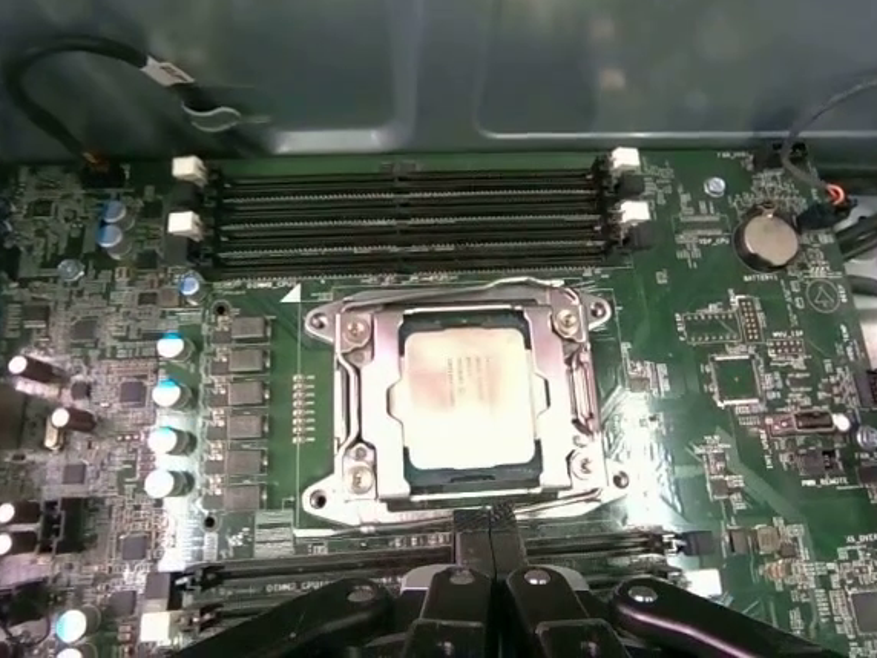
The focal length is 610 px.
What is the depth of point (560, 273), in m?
0.21
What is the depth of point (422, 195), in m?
0.22
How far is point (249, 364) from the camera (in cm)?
18.9
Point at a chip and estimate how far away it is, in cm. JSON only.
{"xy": [871, 605], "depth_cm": 18.6}
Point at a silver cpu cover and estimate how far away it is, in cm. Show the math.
Position in the image: (465, 390)
Endpoints: (334, 411), (595, 388)
Span in pixels = √((595 − 334)² + (411 − 388)²) = 262 px
Real span ≈ 8.3 cm
Distance from the camera = focal length × real span ÷ span in pixels = 610 × 8.3 ÷ 262 = 19.3 cm
